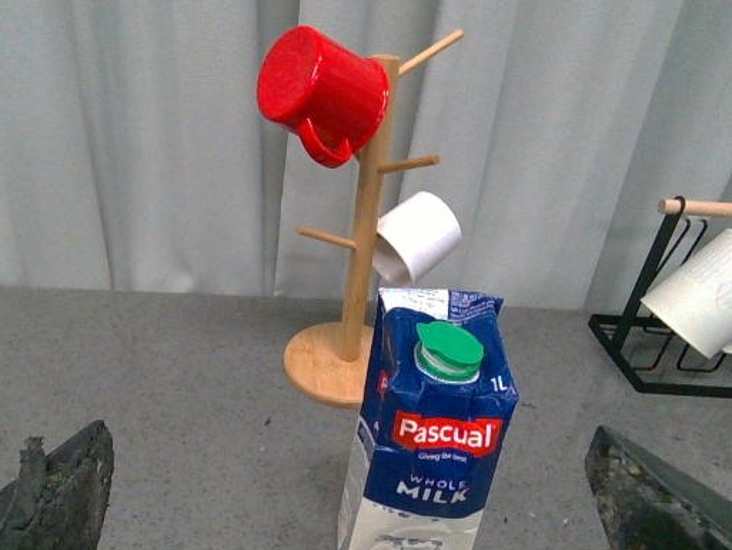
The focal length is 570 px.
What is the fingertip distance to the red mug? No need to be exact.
Something like 33 cm.
